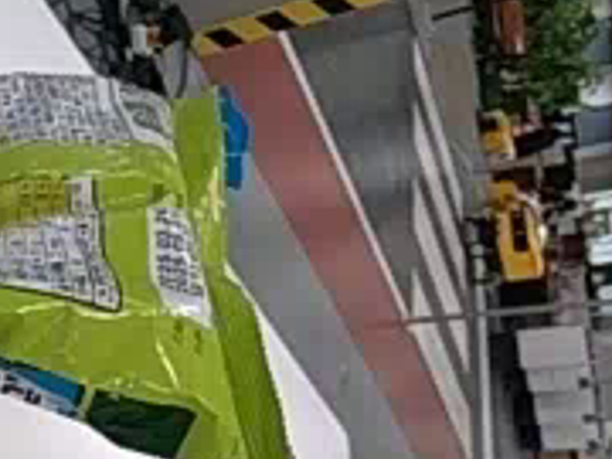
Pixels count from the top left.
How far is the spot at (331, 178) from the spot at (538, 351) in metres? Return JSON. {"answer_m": 5.00}
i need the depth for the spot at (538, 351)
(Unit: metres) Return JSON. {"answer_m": 8.08}
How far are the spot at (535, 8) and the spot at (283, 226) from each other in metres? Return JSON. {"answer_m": 6.08}
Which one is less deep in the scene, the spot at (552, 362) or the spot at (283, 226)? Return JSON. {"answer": "spot at (283, 226)"}
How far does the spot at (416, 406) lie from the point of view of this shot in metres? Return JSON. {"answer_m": 4.88}
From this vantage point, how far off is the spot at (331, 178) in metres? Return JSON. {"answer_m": 3.88}
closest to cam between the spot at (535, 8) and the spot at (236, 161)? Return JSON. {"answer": "spot at (236, 161)"}
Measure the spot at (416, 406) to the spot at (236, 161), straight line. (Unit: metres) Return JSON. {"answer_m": 2.89}
